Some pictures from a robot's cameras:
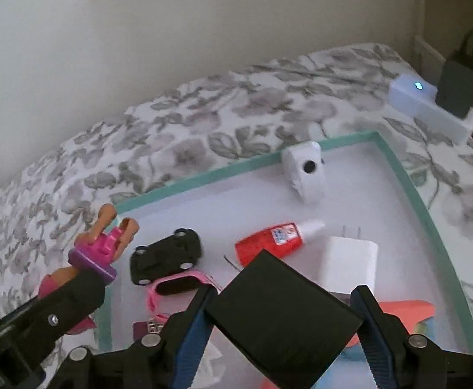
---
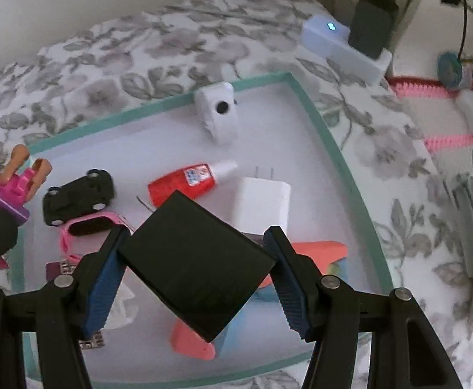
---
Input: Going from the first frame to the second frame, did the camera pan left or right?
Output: Right
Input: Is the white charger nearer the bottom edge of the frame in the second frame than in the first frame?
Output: No
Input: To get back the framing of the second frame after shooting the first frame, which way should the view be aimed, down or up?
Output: Down
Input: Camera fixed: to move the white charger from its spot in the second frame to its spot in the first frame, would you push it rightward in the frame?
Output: Yes
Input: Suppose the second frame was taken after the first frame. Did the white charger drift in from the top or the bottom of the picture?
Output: The bottom
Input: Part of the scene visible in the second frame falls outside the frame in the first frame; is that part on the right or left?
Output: Right
